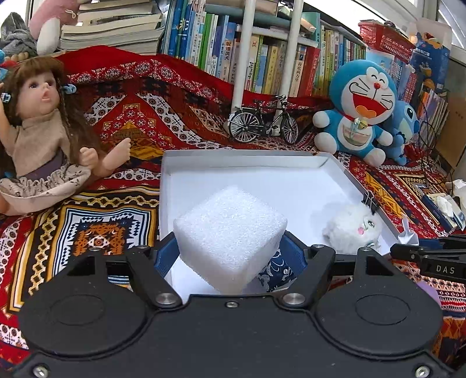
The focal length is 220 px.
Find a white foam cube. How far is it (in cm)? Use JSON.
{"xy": [232, 234], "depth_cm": 12.1}
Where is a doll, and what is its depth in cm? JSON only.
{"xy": [54, 152], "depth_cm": 20.4}
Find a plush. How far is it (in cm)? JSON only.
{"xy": [361, 91], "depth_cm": 36.6}
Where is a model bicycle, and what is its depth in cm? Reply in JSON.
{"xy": [246, 125], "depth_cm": 42.7}
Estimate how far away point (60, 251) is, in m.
0.18
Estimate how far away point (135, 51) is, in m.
0.29
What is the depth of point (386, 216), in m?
0.26
